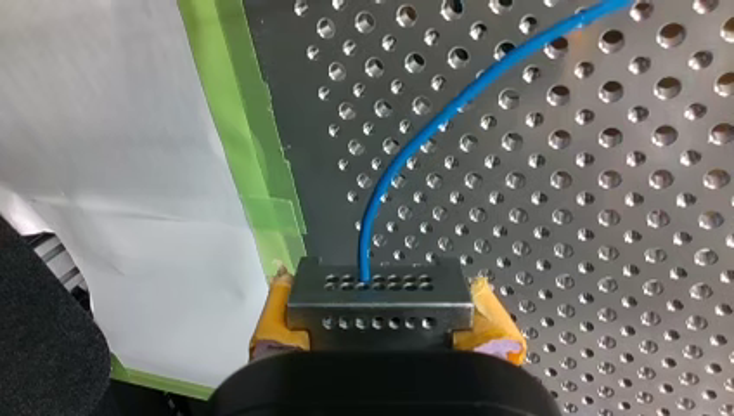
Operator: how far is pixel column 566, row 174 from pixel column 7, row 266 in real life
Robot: 50.0 cm
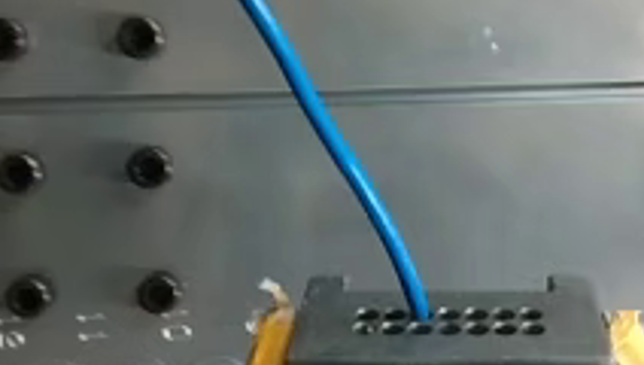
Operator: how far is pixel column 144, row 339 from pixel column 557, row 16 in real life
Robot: 12.6 cm
